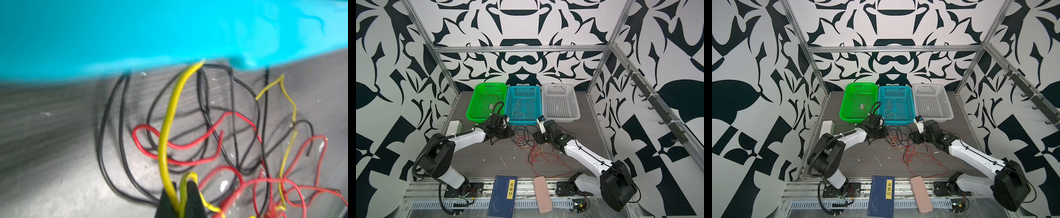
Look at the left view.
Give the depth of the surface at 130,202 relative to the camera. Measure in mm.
approx. 144 mm
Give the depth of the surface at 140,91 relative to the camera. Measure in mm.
approx. 135 mm
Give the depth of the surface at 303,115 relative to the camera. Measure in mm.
approx. 282 mm
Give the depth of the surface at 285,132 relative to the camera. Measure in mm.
approx. 260 mm
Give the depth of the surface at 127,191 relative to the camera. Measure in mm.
approx. 142 mm
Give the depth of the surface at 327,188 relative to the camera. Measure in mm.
approx. 359 mm
